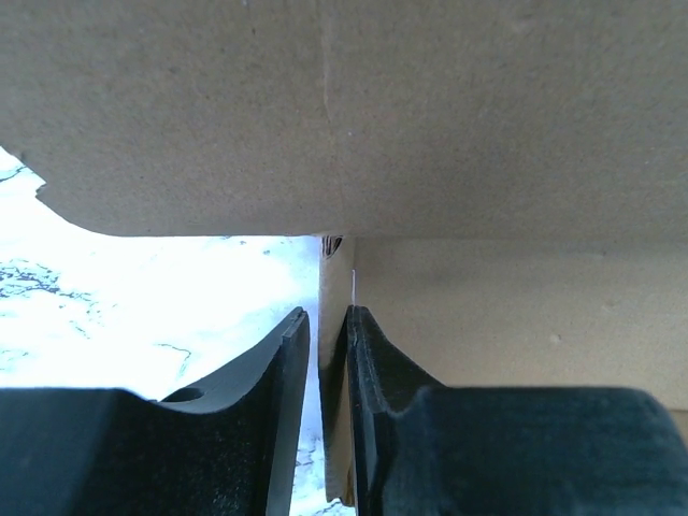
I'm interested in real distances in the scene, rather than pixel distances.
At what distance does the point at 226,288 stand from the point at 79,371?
0.229 ft

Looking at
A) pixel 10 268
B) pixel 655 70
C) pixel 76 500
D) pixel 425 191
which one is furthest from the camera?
pixel 10 268

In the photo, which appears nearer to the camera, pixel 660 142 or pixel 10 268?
pixel 660 142

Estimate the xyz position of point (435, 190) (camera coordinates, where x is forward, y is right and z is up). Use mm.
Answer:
(77, 16, 13)

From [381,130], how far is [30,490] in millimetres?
58

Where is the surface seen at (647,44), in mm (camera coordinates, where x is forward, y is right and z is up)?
(54, 39, 28)

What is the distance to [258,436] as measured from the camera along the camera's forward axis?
0.070 m

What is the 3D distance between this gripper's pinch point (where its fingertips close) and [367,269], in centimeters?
3.7

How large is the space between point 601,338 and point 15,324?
0.246 metres

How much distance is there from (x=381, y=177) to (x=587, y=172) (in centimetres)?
3.5

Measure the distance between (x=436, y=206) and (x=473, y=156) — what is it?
0.043 feet

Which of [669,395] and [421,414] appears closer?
[421,414]

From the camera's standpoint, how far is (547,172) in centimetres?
7.1

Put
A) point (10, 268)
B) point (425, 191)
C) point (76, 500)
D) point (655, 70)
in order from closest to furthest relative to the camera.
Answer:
point (76, 500) → point (655, 70) → point (425, 191) → point (10, 268)

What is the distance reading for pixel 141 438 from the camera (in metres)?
0.038

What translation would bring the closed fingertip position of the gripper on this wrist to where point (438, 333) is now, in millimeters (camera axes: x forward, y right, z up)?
(30, 45, -11)

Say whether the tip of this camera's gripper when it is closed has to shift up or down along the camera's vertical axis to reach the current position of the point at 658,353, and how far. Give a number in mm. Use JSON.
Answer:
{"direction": "down", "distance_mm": 21}

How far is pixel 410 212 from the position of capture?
0.266ft

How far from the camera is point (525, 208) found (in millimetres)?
80

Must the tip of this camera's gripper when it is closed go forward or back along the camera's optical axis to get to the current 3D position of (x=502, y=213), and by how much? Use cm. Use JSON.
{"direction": "back", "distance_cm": 6.8}

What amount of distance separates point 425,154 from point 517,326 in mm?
130

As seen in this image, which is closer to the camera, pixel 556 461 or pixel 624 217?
pixel 556 461

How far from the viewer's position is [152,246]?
176 millimetres

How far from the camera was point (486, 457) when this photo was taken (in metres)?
0.030

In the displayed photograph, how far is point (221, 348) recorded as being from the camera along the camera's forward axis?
0.178 metres

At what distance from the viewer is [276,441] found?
88mm

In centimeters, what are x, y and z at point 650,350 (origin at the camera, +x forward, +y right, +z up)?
(18.3, 13.3, -3.8)
